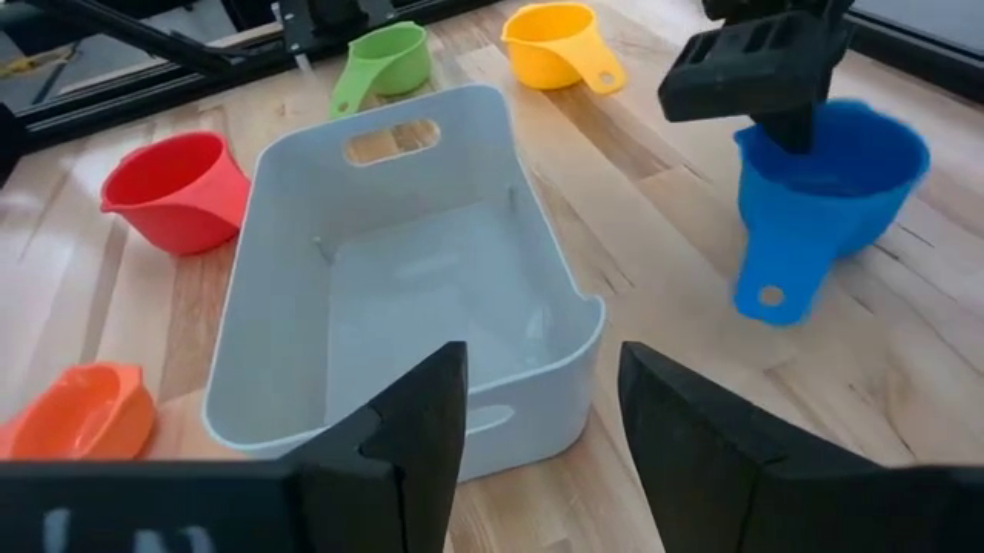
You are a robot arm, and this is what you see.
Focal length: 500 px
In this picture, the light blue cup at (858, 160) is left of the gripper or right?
Right.
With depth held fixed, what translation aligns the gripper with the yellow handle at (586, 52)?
Right: 5.2 centimeters, up: 8.6 centimeters.
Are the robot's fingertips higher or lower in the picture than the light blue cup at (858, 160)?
Lower.
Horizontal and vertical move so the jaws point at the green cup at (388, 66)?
Left: 11.1 centimeters, up: 8.0 centimeters.
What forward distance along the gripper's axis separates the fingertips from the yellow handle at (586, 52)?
31.7 centimeters.
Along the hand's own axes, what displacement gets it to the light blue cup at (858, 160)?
Right: 18.1 centimeters, up: 2.4 centimeters, forward: 17.6 centimeters.
